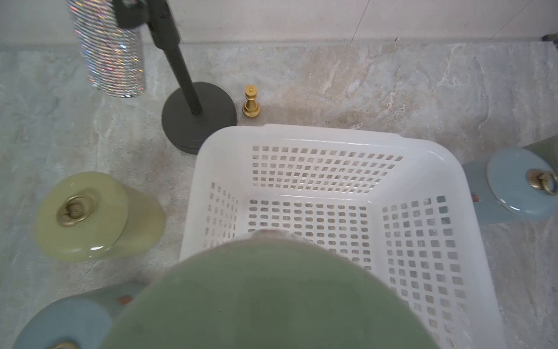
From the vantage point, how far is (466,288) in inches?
7.14

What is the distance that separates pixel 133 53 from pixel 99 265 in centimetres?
24.2

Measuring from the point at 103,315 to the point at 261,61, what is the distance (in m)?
0.364

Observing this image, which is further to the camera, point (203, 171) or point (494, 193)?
point (494, 193)

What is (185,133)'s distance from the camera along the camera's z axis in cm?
28.1

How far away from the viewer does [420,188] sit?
0.750 feet

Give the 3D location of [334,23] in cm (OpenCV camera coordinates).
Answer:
(11.1, -26.3, 35.0)

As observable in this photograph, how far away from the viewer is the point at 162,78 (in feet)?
1.030

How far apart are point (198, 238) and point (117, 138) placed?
0.228 m

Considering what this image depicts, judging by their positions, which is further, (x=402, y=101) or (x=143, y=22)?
(x=402, y=101)

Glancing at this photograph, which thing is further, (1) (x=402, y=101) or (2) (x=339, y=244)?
(1) (x=402, y=101)

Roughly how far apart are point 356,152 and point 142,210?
0.237m

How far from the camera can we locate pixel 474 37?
380 millimetres

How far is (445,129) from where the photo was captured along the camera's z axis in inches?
12.68

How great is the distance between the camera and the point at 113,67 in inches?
5.60

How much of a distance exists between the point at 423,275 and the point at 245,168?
237 mm

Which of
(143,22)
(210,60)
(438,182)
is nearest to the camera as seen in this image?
(143,22)

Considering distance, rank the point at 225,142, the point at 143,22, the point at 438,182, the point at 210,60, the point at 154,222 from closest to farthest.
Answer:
the point at 143,22 < the point at 225,142 < the point at 438,182 < the point at 154,222 < the point at 210,60

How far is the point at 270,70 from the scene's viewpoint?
33.3cm

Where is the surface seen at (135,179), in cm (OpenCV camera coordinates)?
(-19.3, -0.1, 27.3)

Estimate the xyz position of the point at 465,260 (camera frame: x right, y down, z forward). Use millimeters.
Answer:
(182, 71, 184)

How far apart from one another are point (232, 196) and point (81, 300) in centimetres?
15.5

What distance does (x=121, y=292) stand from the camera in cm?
19.7
